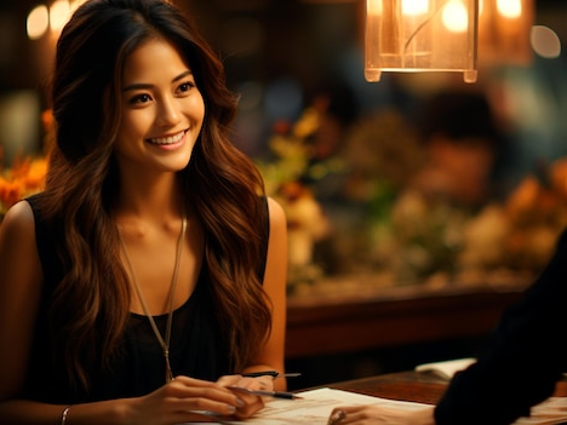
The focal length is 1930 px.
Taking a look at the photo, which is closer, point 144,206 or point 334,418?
point 334,418

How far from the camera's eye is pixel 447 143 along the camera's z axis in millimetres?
11521

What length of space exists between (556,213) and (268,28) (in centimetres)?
450

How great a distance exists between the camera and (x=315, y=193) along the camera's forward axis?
10865 mm

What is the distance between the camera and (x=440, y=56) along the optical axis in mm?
4378

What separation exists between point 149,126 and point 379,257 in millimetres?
5076

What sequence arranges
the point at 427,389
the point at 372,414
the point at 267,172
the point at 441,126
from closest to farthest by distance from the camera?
the point at 372,414 → the point at 427,389 → the point at 267,172 → the point at 441,126

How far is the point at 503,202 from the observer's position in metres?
11.7

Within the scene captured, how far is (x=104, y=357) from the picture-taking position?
13.8 feet

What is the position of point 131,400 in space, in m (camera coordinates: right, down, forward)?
(-0.30, 0.37, 3.85)

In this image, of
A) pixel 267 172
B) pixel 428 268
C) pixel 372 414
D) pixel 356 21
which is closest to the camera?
pixel 372 414

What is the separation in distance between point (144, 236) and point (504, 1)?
12.4 feet

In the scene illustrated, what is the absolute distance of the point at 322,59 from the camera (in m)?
13.4

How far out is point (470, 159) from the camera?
462 inches

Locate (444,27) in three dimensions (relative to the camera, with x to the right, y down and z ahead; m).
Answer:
(0.36, -0.42, 4.38)

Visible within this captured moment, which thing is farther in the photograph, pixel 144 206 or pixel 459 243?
pixel 459 243

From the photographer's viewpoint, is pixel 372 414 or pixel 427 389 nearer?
pixel 372 414

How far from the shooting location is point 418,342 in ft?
27.4

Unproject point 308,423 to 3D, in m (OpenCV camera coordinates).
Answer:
(0.05, 0.40, 3.70)

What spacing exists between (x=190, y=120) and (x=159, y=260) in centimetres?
36

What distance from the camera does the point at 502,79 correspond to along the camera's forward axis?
1336 centimetres

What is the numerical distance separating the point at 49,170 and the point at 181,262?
0.38 m

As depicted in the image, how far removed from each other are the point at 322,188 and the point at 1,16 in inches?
86.8
